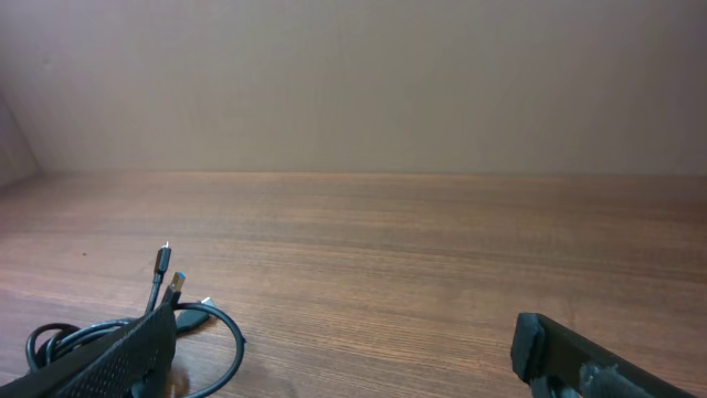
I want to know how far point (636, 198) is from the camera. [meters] 0.476 m
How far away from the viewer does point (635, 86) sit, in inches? 19.1 in
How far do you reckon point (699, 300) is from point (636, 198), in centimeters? 19.8 cm
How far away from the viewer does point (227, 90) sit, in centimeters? 65.8 cm
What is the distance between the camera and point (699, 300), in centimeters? 31.5 cm
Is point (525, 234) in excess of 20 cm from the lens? Yes
